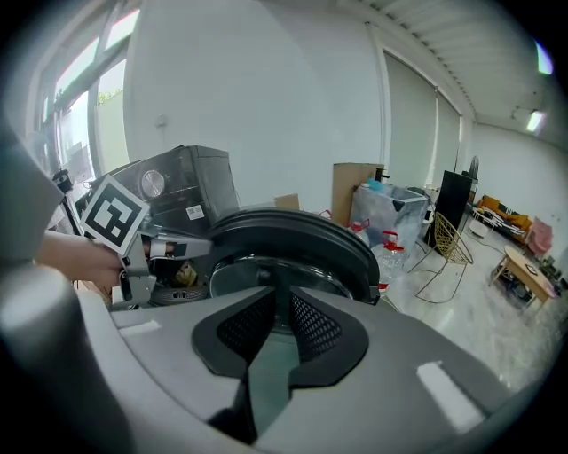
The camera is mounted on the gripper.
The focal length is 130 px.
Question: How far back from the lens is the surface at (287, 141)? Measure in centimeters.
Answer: 89.1cm

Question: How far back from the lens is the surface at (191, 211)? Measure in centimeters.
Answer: 28.5cm

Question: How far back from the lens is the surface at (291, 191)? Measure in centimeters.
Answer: 107.0cm

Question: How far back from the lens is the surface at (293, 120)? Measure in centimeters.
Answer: 82.8cm

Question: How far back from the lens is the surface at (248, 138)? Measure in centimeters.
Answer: 83.0cm

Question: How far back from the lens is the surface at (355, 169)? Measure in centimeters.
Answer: 107.8cm

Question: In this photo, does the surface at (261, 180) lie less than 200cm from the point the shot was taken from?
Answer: yes

